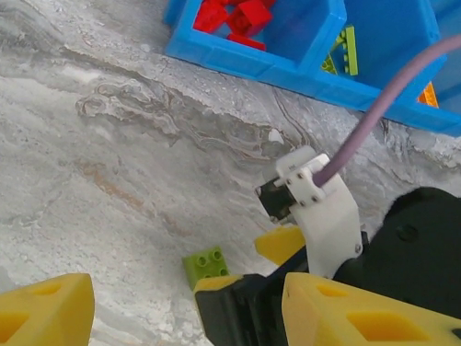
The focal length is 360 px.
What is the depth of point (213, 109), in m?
0.401
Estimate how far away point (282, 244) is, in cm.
30.1
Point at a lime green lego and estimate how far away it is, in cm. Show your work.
Pixel: (208, 262)
Edge pixels: (187, 273), (224, 260)
Apparent size = √((224 − 187)² + (273 − 260)²) = 39 px
Real size ≈ 3.5 cm
Distance from the camera = focal length × real size ÷ apparent size = 360 × 3.5 ÷ 39 = 32.3 cm
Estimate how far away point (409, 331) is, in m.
0.065
